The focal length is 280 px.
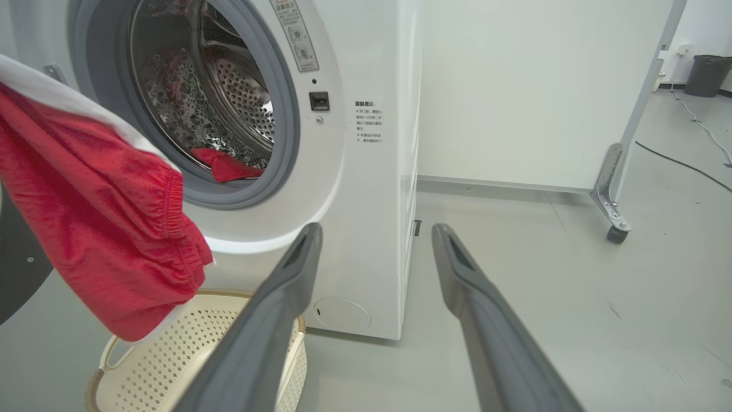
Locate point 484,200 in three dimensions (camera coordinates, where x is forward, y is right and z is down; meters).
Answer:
(0.964, 0.412, -0.008)

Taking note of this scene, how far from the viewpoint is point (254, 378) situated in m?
0.055

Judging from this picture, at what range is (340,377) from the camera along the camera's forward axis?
49.4 centimetres

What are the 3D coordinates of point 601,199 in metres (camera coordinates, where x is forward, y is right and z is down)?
(0.823, 0.708, -0.010)

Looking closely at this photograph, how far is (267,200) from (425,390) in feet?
1.342

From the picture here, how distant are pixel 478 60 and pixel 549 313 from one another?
2.058 ft

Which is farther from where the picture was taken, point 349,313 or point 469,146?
point 469,146

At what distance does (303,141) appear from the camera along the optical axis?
345 mm

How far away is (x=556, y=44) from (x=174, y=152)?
0.862 meters

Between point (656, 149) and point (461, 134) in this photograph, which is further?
point (656, 149)

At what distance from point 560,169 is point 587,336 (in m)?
0.497

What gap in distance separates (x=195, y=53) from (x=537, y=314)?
947 mm

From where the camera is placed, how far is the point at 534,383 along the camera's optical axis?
53 millimetres

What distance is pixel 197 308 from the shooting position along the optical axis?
0.506 meters

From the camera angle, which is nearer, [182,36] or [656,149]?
[182,36]

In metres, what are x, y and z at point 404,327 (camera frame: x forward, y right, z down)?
(0.575, 0.081, 0.254)

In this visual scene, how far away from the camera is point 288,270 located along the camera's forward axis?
3.21 inches

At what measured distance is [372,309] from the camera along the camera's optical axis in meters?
0.477

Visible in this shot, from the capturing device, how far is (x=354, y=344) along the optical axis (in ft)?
1.787

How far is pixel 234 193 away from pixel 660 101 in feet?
8.714

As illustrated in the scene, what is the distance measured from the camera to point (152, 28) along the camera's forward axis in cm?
45.8

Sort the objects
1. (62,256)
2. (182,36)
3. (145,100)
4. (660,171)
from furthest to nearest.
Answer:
1. (660,171)
2. (182,36)
3. (145,100)
4. (62,256)

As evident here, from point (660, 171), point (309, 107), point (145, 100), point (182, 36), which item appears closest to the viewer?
point (309, 107)
